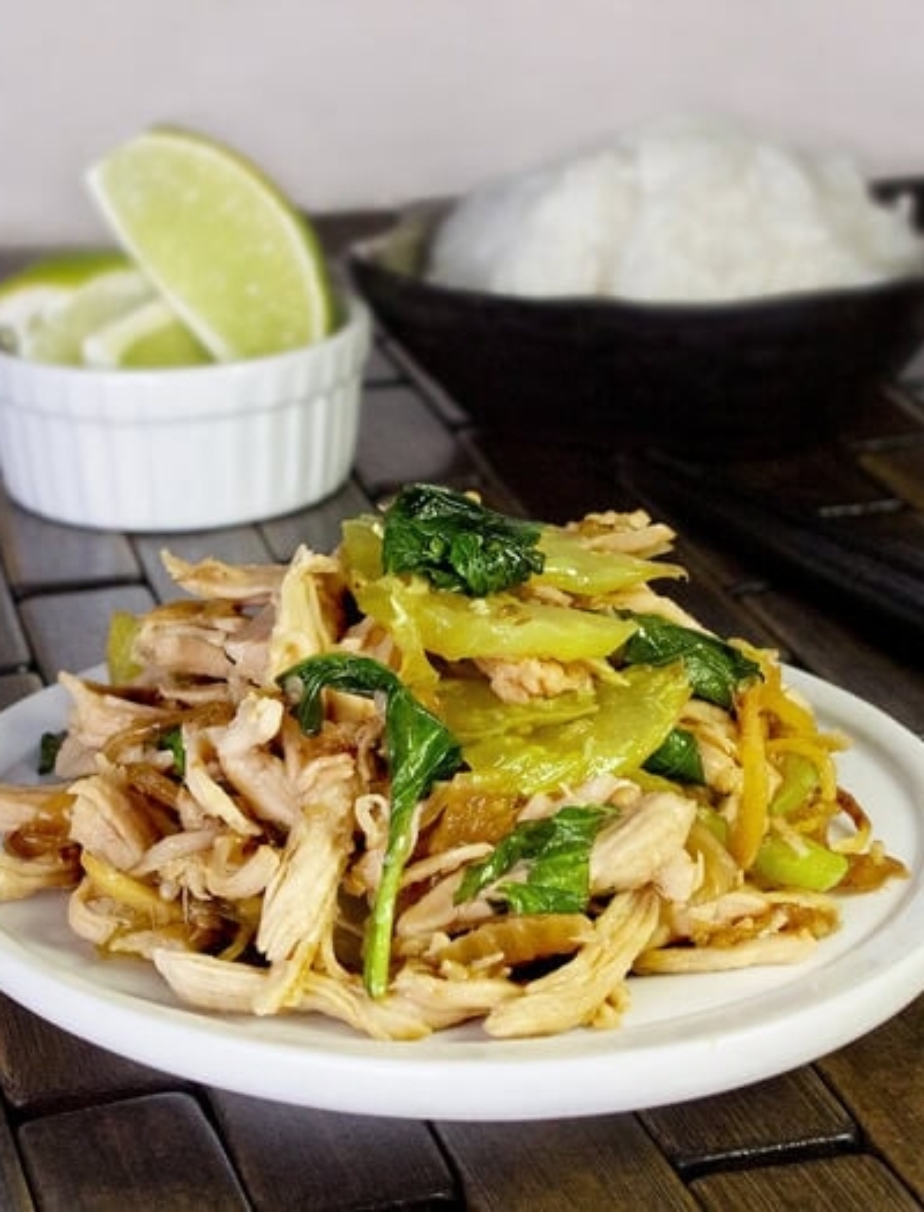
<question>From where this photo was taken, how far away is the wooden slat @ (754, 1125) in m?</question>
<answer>0.662 meters</answer>
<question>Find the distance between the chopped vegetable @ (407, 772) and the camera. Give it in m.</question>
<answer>0.649 meters</answer>
